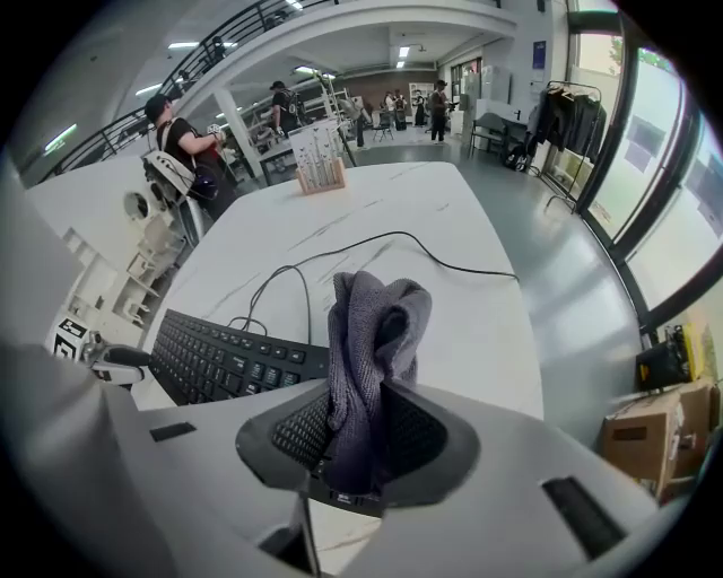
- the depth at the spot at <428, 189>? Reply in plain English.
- About 28 centimeters.
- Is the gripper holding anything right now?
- Yes, it is holding a bunched-up dark grey cloth between its jaws.
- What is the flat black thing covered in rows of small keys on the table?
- A computer keyboard
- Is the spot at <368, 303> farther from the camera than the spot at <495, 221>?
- No.
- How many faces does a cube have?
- Six
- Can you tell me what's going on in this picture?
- A gripper is working over a white marble-patterned table in a large, bright indoor space, with several people standing in the background.
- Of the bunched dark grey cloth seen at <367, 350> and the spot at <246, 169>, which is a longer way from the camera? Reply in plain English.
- The spot at <246, 169>, I'd say.
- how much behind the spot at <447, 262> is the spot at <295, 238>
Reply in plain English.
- I'd say 8 centimeters.
